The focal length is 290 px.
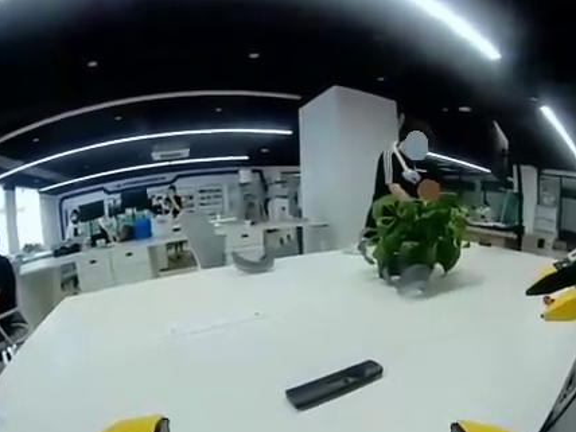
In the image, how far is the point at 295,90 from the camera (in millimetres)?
3495

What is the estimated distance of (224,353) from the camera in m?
0.466

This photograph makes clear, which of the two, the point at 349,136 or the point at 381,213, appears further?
the point at 349,136

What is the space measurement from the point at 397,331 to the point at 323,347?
0.158 metres

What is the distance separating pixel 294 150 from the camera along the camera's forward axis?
534.6 cm

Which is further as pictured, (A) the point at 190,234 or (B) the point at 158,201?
(B) the point at 158,201

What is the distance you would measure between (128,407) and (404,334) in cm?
51.1

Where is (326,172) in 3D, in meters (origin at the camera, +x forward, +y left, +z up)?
(3.326, -0.440, 0.516)

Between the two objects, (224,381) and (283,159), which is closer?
(224,381)

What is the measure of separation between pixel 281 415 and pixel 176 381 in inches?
7.57

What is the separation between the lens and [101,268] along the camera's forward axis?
7.315 feet

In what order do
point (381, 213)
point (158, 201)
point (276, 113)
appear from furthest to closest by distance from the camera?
point (158, 201)
point (276, 113)
point (381, 213)

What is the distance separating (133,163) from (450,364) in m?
5.729

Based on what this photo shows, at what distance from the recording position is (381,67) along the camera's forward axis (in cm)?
275.4

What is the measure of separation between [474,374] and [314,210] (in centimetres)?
331.8

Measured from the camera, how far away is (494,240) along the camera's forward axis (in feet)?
6.170

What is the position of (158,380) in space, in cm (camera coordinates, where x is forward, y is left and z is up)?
(37.5, 22.3, -25.3)

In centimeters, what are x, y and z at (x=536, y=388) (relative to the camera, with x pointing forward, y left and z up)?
(24.0, -37.1, -22.9)

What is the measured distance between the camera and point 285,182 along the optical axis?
5.046 meters

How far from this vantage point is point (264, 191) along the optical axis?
4.977 m

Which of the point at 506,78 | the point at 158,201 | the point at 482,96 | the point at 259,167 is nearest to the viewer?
the point at 506,78

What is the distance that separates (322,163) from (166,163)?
3.310m

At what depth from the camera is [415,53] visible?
2.358 meters
